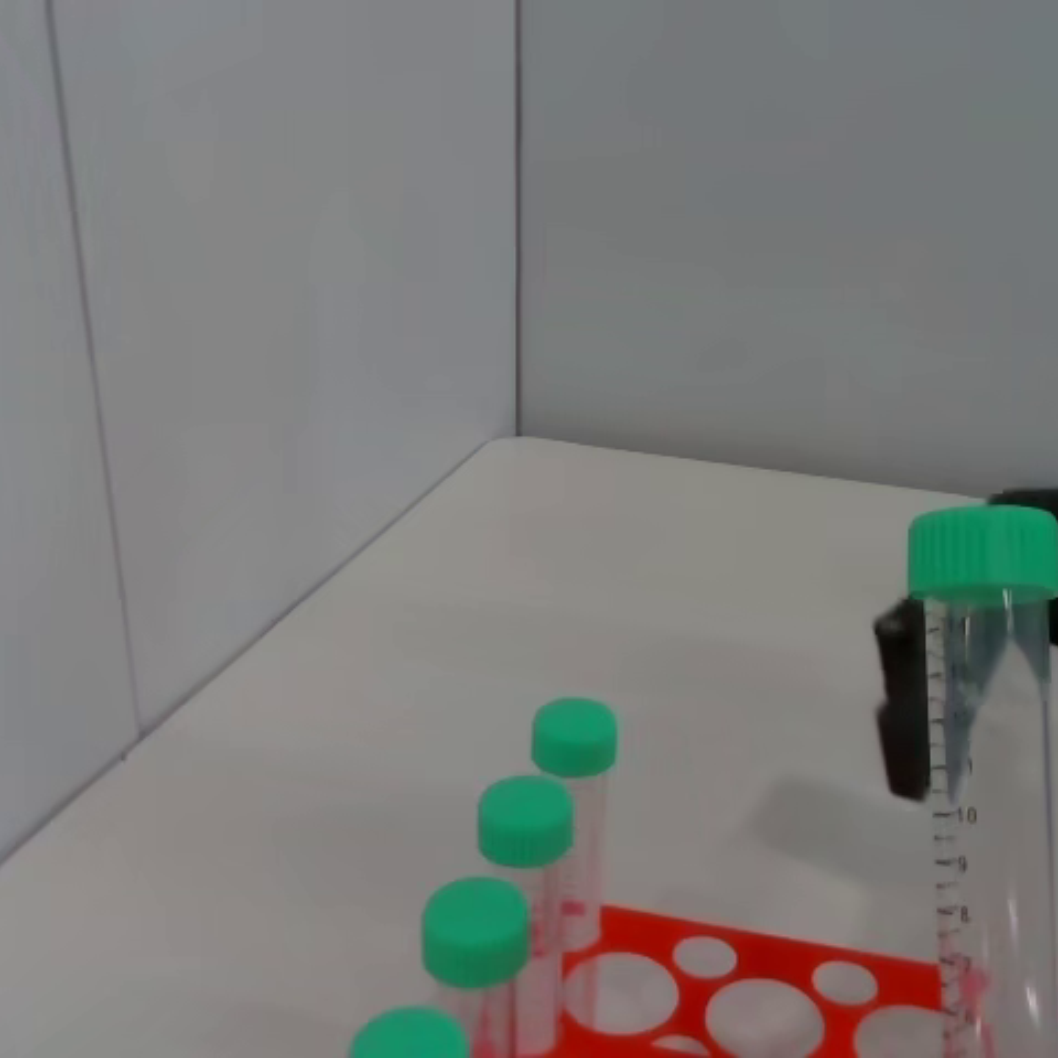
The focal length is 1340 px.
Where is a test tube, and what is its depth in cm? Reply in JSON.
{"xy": [477, 915], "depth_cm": 26.0}
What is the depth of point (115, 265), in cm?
43.7
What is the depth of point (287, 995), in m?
0.389
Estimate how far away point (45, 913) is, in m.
0.414
